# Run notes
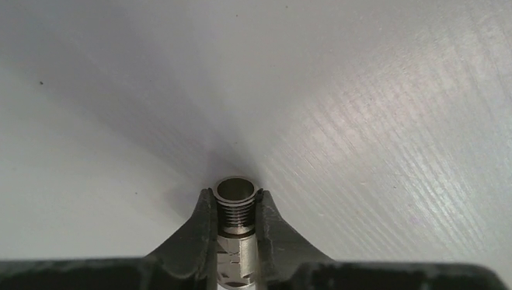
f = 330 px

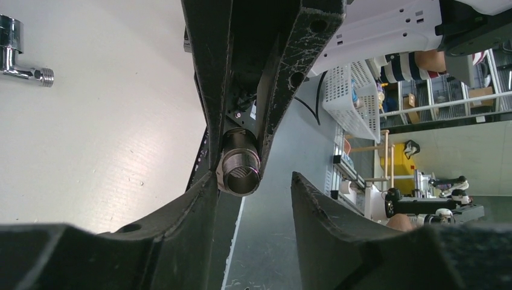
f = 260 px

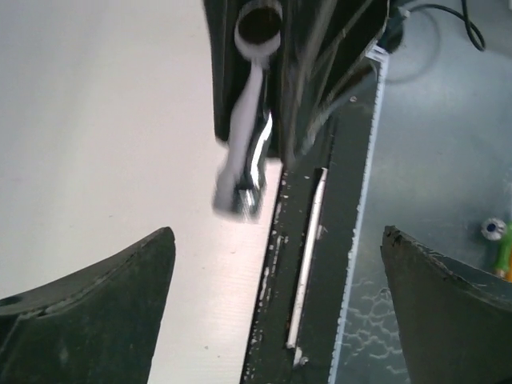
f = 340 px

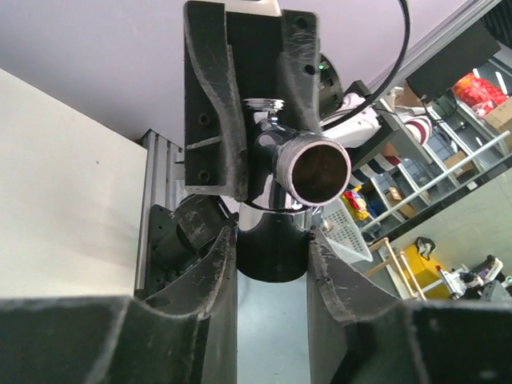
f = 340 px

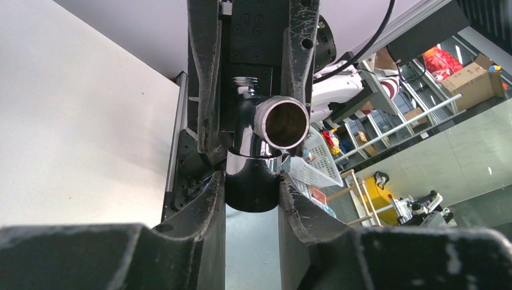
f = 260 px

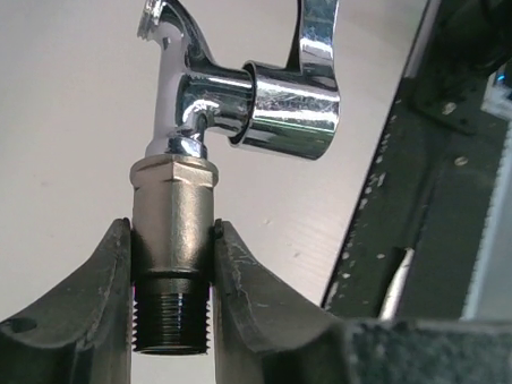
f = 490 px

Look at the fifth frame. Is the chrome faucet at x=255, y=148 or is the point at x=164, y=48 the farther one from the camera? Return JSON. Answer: {"value": "point at x=164, y=48"}
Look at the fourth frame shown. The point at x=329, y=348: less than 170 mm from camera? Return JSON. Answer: {"value": true}
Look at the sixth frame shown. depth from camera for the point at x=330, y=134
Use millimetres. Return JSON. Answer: {"value_mm": 163}
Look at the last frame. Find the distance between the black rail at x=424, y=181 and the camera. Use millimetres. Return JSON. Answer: {"value_mm": 492}
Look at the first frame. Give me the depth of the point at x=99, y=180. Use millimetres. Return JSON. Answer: {"value_mm": 154}
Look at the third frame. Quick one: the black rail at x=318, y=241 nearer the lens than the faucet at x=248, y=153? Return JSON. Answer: {"value": false}
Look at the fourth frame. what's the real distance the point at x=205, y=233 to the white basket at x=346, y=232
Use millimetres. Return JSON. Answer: {"value_mm": 713}
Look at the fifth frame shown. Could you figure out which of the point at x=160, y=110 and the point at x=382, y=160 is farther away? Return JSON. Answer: {"value": "point at x=382, y=160"}
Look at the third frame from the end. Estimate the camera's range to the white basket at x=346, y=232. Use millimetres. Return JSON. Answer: {"value_mm": 1077}
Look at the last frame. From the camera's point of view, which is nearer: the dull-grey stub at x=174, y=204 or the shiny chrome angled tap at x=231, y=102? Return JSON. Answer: {"value": "dull-grey stub"}
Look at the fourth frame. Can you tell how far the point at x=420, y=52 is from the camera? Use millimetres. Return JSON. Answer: {"value_mm": 674}
